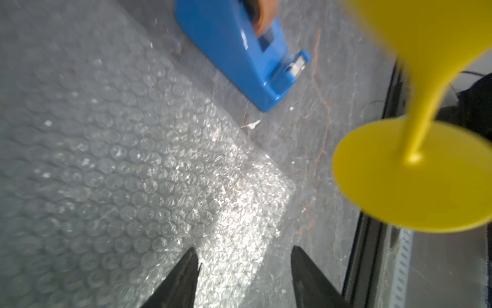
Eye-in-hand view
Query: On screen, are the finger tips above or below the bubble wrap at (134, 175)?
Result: The finger tips appear below the bubble wrap at (134, 175) in the photo.
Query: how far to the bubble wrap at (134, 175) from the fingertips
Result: The distance from the fingertips to the bubble wrap at (134, 175) is 0.089 m.
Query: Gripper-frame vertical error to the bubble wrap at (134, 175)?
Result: The TCP, moving up or down in gripper coordinates to center on the bubble wrap at (134, 175), needs to go 0.022 m up.
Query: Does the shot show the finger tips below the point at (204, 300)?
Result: No.
